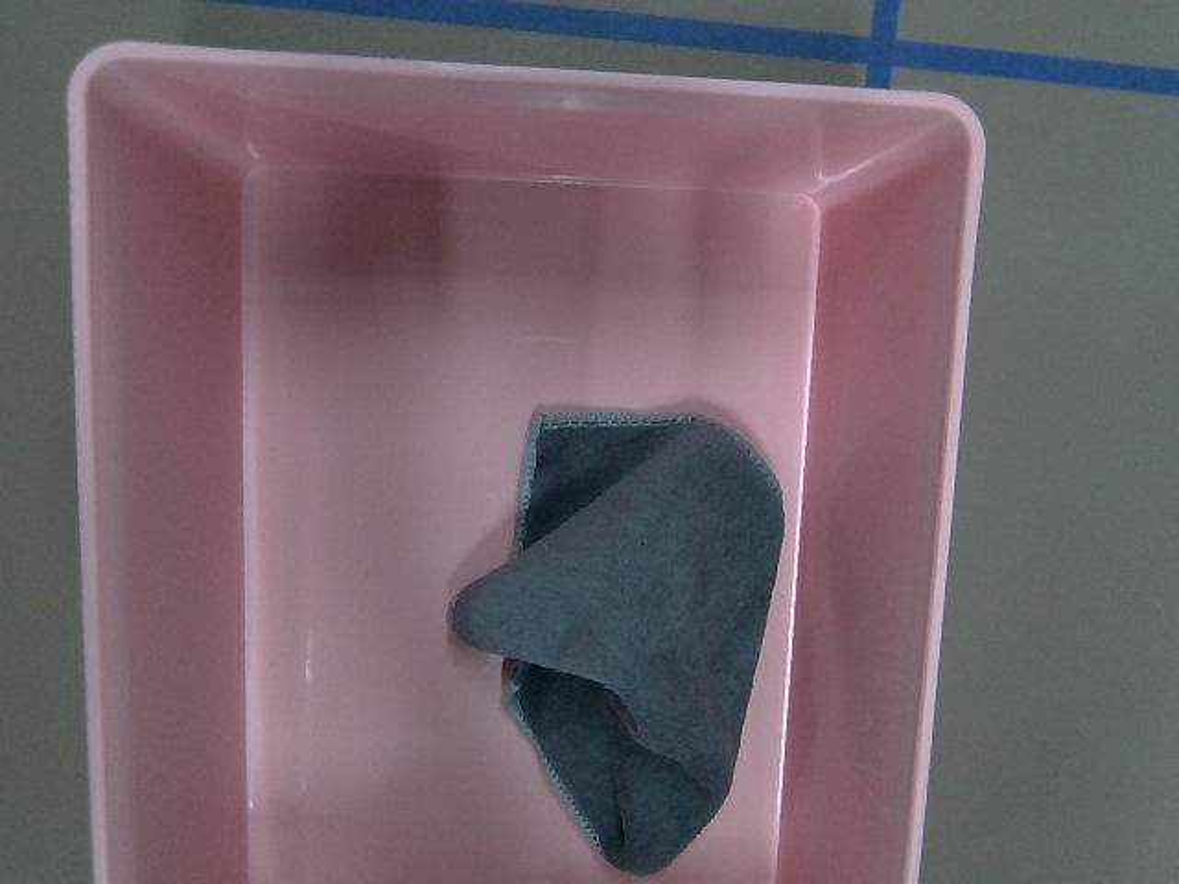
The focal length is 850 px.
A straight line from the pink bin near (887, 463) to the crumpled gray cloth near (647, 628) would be 3.9 in long.
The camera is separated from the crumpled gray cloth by 11.7 in.
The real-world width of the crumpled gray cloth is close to 4.9 in.
